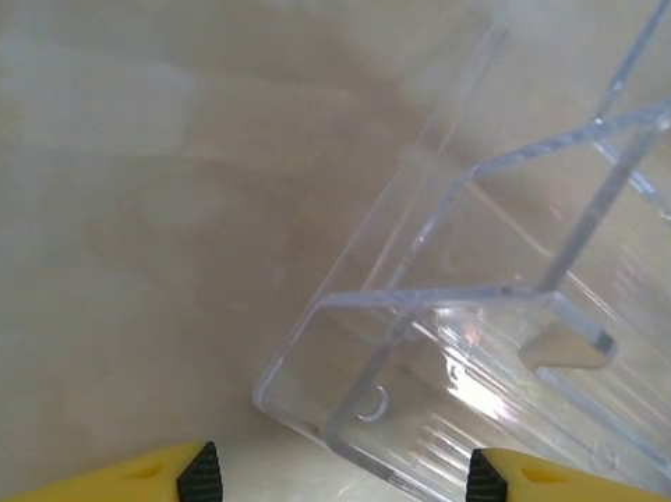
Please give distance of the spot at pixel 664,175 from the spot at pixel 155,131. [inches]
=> 4.3 inches
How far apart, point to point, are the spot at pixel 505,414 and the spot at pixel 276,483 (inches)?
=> 1.9 inches
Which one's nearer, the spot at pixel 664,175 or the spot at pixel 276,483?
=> the spot at pixel 276,483
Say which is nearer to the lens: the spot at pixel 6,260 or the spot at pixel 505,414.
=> the spot at pixel 6,260
